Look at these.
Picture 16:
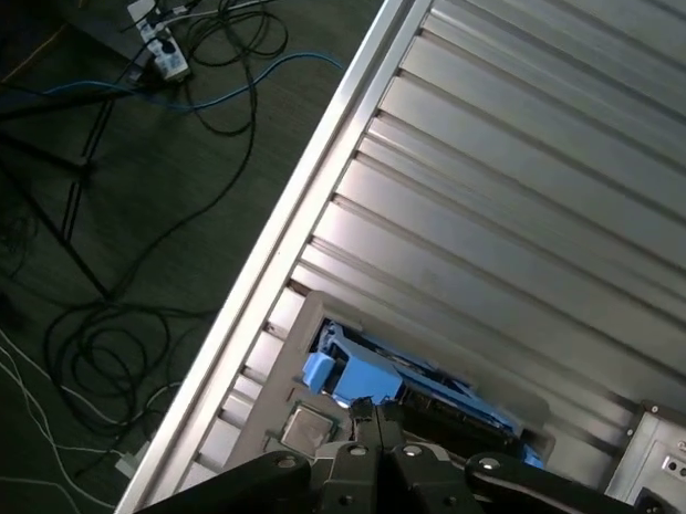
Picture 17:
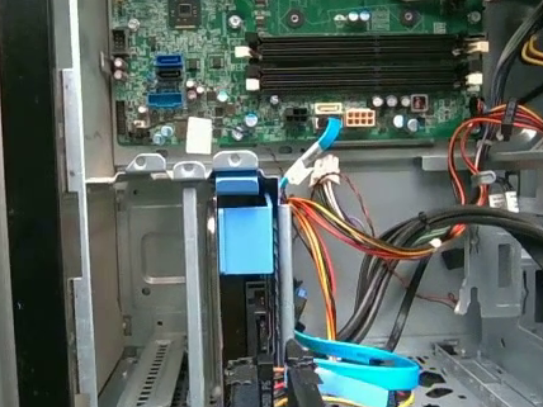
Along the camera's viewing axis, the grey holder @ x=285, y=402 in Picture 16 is 0.340 meters out.
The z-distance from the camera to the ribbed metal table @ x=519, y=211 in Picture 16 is 0.364 meters.
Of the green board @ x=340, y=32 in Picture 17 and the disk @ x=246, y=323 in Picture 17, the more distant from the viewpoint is the green board.
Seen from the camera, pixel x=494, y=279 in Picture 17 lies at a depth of 0.307 meters.
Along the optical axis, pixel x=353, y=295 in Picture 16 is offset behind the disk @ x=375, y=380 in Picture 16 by 0.159 meters.
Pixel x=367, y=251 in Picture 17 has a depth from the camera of 0.300 meters.
